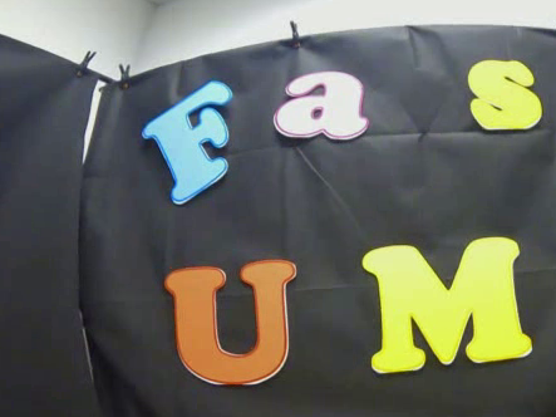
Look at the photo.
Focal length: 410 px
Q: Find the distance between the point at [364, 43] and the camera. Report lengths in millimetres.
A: 944 millimeters.
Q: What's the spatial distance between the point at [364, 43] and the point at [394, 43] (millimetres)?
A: 75 millimeters.
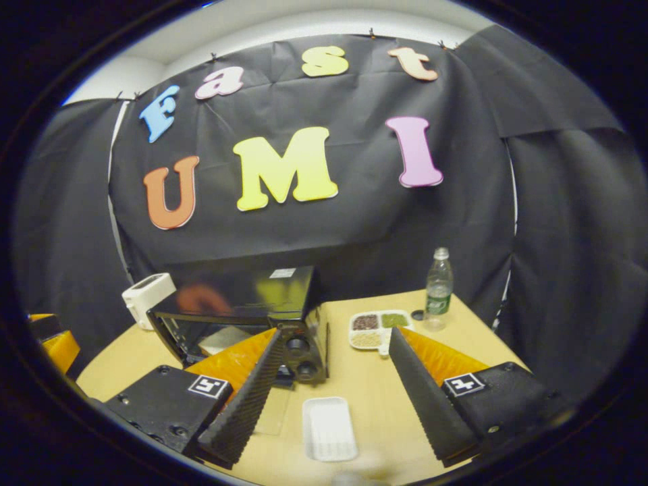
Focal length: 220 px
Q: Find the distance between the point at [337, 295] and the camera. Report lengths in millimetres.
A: 682 millimeters.
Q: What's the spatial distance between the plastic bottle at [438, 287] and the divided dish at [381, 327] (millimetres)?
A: 174 millimeters.
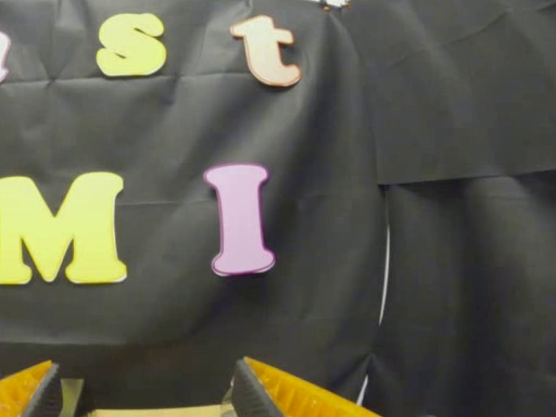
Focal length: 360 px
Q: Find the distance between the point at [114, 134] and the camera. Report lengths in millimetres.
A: 703 millimeters.
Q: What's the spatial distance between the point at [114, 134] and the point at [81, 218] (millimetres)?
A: 230 millimeters.
